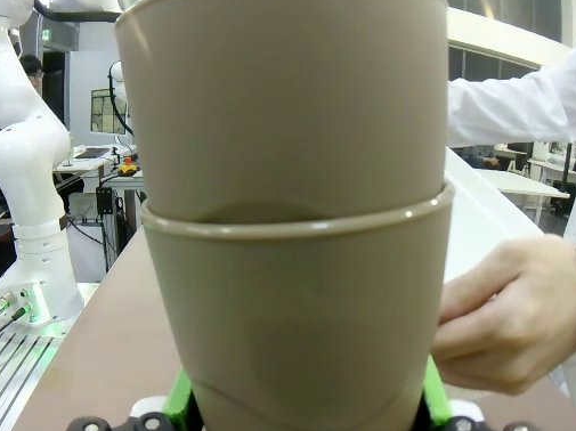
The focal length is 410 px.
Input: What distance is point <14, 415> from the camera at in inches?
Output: I'd estimate 18.4 inches.
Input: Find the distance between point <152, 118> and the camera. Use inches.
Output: Around 2.9 inches.
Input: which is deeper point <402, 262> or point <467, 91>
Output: Probably point <467, 91>.
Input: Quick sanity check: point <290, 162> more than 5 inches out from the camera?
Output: No.
